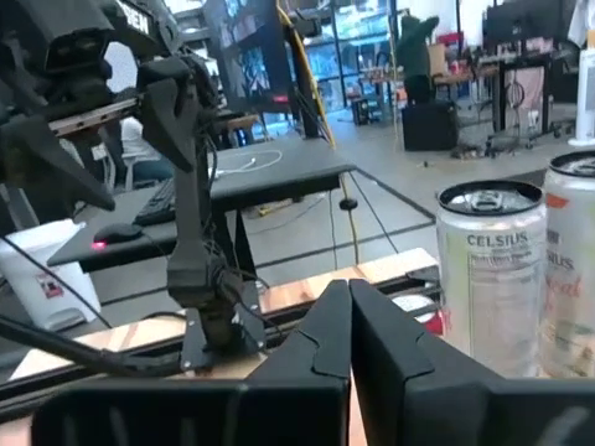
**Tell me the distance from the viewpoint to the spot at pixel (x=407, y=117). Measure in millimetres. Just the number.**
4705

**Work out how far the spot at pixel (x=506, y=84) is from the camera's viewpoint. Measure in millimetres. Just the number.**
4280

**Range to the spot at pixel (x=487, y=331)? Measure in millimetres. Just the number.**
228

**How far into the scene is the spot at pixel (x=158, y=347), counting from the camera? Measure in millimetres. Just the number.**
638

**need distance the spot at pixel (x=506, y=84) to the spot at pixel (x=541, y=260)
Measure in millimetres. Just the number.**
4845

